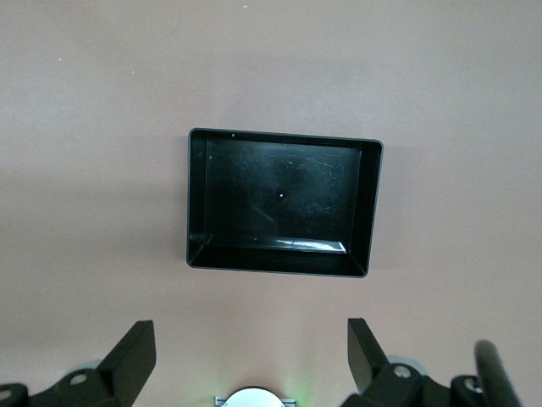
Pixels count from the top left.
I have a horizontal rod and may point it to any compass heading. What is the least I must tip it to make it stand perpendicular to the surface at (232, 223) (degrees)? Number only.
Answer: 89
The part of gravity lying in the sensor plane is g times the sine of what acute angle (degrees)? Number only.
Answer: 11
